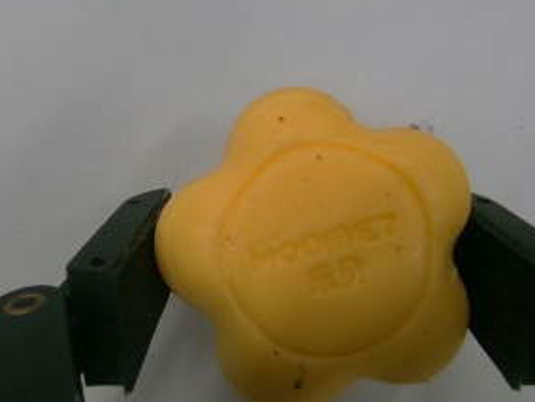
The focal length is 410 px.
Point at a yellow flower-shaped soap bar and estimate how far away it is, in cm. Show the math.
Position in the image: (306, 236)
Endpoints: (244, 113), (413, 381)
Size in the image = sqrt((413 - 244)^2 + (381 - 113)^2) = 317 px
Real size: about 5.9 cm
Depth = focal length * real size / size in the image = 410 * 5.9 / 317 = 7.6 cm
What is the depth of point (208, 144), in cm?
12.8
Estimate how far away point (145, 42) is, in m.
0.14
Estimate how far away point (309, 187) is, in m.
0.07
